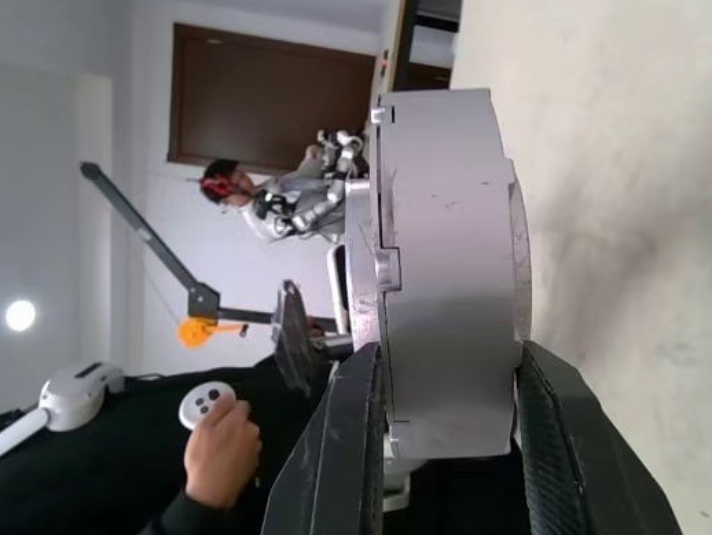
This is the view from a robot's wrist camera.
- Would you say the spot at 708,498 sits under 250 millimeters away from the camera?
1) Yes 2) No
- 1) Yes
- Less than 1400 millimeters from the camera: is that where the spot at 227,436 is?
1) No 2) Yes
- 2) Yes
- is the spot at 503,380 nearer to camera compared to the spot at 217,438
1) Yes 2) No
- 1) Yes
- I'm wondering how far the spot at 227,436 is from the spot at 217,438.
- 10 millimeters
